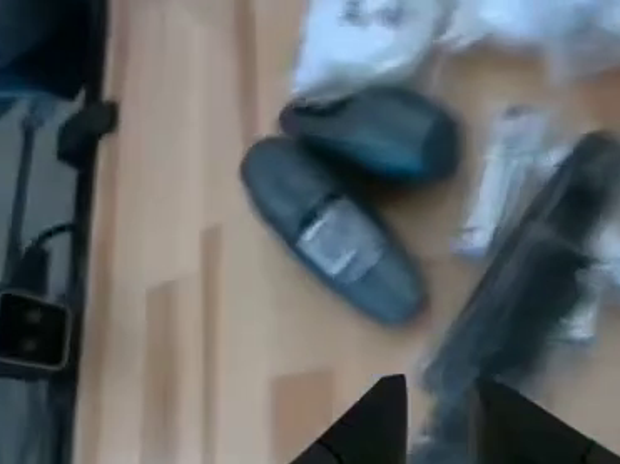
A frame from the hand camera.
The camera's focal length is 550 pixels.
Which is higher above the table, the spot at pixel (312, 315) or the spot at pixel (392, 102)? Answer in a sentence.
Of the spot at pixel (312, 315) and the spot at pixel (392, 102), the spot at pixel (392, 102) is higher.
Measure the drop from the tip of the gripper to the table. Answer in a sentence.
The fingertips are 4.7in off the table.
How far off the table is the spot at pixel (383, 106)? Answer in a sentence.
The spot at pixel (383, 106) is 1.7in above the table.
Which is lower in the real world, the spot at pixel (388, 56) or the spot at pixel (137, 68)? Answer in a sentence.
Of the spot at pixel (388, 56) and the spot at pixel (137, 68), the spot at pixel (137, 68) is lower.
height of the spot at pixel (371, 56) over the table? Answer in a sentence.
Relative to the table, the height of the spot at pixel (371, 56) is 0.9in.
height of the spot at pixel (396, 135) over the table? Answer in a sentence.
The spot at pixel (396, 135) is 1.6in above the table.
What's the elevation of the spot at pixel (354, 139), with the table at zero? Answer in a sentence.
The spot at pixel (354, 139) is 1.6in above the table.
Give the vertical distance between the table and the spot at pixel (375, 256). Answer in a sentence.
The spot at pixel (375, 256) is 0.9in above the table.
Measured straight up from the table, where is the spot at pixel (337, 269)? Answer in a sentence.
The spot at pixel (337, 269) is 1.0in above the table.
